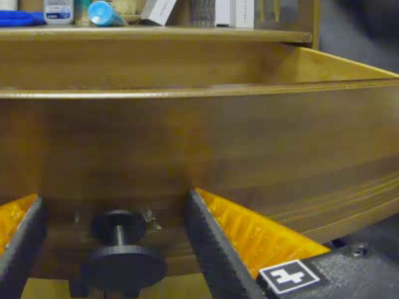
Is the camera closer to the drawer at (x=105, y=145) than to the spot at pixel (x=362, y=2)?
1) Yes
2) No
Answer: 1) Yes
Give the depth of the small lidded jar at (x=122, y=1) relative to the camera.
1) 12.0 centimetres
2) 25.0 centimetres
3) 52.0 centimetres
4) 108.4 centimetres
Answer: 3) 52.0 centimetres
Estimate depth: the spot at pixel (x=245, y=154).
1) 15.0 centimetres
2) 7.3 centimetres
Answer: 1) 15.0 centimetres
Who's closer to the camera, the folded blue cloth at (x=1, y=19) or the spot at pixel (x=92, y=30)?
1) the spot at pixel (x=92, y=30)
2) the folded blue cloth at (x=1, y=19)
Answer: 1) the spot at pixel (x=92, y=30)
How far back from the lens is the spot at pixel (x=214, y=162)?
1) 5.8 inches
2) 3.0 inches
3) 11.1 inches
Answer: 1) 5.8 inches
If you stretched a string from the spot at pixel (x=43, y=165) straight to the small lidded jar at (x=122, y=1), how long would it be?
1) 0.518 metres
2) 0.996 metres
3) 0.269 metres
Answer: 1) 0.518 metres
